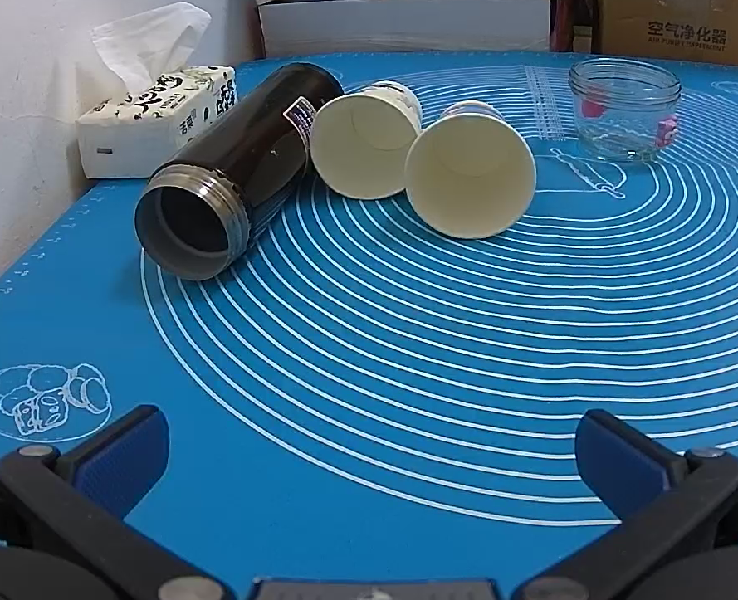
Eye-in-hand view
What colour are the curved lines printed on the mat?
The curved lines are white.
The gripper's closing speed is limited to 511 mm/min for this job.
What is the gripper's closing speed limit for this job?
511 mm/min
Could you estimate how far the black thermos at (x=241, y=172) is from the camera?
Around 30.8 centimetres.
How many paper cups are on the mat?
There are two paper cups.
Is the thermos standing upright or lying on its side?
lying on its side
